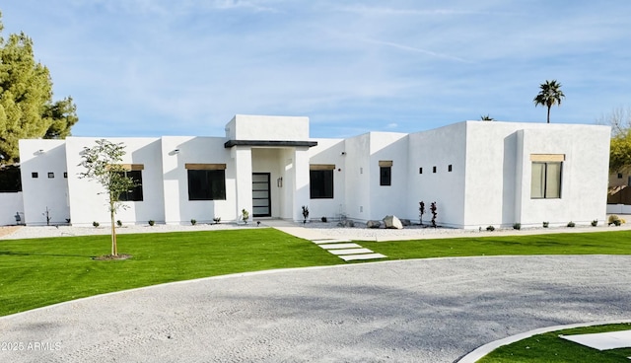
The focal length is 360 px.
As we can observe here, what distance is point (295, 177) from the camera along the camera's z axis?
17.9 meters

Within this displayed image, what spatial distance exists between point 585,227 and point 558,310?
13.5 m

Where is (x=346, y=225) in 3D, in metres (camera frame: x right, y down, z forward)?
(1.45, 2.05, 16.86)

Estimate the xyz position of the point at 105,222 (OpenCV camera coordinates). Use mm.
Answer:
(-10307, 2003, 17641)

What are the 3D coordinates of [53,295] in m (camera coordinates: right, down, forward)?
(-4.71, 2.05, 6.48)

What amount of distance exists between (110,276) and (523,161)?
50.9ft

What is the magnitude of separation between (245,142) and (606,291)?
14.0 metres

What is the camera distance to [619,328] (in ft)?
15.5

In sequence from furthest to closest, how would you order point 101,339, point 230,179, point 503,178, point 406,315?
point 230,179, point 503,178, point 406,315, point 101,339

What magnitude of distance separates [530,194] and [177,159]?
16.4 m

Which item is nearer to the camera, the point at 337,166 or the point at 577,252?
the point at 577,252

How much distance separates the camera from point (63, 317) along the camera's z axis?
551 centimetres

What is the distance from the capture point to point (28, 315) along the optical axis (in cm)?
556

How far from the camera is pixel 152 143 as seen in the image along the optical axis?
707 inches

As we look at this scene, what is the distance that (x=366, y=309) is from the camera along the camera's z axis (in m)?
5.83

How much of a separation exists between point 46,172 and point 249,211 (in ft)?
33.9

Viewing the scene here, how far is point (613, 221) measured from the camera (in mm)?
17109

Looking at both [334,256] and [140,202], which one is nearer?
[334,256]

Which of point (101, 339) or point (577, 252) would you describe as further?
point (577, 252)

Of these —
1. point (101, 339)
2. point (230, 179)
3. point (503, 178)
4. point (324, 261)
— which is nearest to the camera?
point (101, 339)

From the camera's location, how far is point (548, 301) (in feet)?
20.1

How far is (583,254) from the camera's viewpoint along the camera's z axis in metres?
10.1

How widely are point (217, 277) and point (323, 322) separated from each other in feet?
11.2
